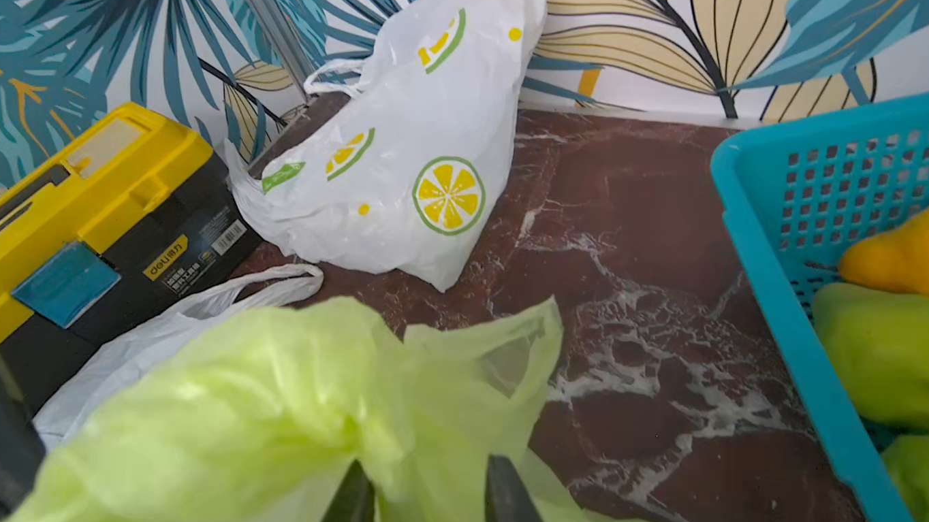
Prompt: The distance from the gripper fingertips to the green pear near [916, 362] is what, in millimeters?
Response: The gap between the jaw tips and the green pear near [916, 362] is about 286 mm.

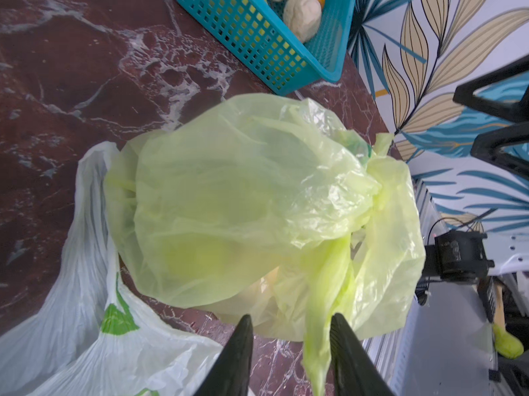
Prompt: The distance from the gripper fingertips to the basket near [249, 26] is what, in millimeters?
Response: The gap between the jaw tips and the basket near [249, 26] is about 324 mm.

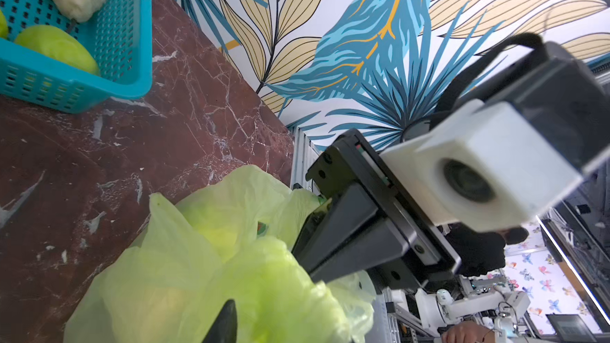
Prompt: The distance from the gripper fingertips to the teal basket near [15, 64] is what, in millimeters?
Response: The gap between the jaw tips and the teal basket near [15, 64] is about 236 mm.

